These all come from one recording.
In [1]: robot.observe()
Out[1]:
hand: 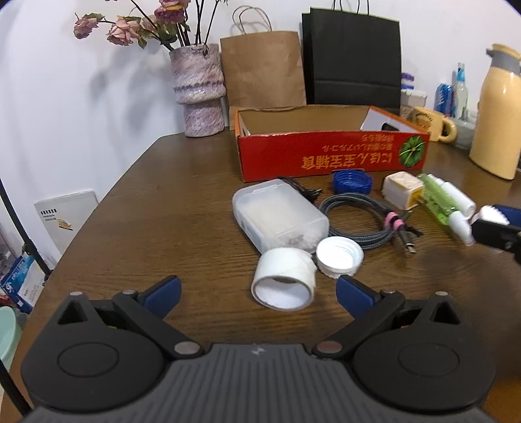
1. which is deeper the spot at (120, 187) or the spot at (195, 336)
the spot at (120, 187)
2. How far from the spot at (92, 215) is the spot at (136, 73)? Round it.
51 centimetres
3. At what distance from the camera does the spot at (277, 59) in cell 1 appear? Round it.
53 centimetres
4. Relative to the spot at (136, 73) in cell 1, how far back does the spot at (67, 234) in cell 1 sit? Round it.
30 centimetres
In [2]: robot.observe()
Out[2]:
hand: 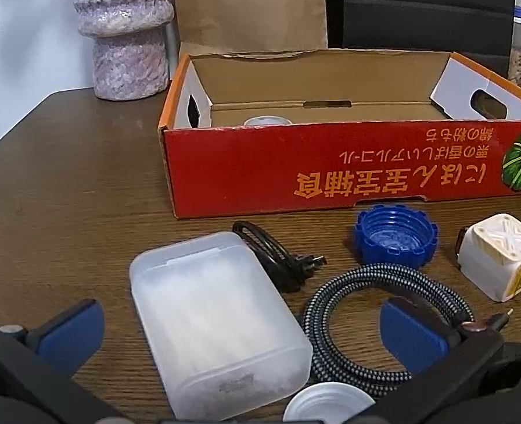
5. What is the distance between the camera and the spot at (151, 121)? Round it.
48 centimetres
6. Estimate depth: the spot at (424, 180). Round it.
31 centimetres
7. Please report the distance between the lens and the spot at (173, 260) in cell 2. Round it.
21 centimetres
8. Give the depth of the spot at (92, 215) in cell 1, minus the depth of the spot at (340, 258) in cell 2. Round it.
4 centimetres
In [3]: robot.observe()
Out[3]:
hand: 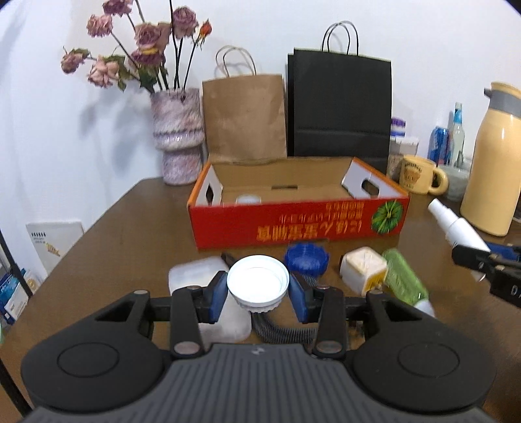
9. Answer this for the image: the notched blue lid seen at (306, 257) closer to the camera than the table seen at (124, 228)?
yep
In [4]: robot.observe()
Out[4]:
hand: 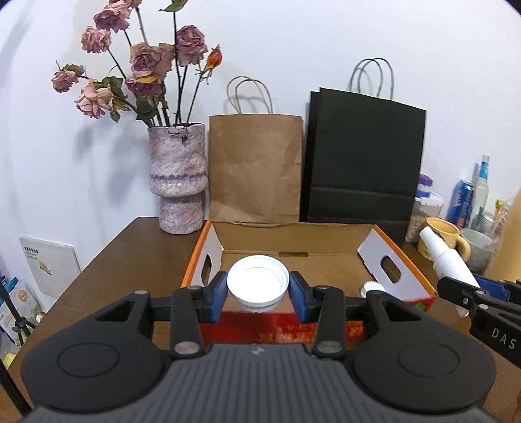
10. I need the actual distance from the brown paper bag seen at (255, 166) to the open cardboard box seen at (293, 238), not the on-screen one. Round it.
17 centimetres
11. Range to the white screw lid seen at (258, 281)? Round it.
15 centimetres
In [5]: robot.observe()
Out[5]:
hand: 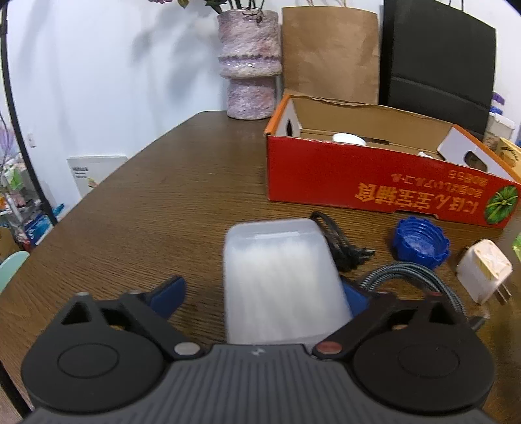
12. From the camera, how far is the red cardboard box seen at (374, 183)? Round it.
21 centimetres
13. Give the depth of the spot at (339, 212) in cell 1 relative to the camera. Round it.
28 centimetres
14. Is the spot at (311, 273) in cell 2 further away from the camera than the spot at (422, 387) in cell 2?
yep
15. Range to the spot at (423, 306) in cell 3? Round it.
19 centimetres
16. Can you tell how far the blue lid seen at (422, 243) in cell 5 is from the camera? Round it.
17 centimetres
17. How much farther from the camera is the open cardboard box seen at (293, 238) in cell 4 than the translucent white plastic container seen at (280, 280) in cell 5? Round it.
34 centimetres
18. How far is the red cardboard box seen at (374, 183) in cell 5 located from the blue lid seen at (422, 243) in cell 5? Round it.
7 centimetres
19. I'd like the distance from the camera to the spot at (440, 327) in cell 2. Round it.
11 centimetres
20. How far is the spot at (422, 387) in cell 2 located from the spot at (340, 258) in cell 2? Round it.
20 centimetres
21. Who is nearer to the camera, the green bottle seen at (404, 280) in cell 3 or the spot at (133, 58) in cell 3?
the green bottle seen at (404, 280) in cell 3
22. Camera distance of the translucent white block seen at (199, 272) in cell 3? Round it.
24 centimetres
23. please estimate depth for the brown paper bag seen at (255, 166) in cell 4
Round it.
52 centimetres
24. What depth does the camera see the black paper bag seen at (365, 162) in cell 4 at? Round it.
46 centimetres
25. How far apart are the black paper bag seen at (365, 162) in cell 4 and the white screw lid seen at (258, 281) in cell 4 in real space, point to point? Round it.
41 centimetres
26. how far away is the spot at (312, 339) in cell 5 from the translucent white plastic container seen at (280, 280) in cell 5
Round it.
4 centimetres
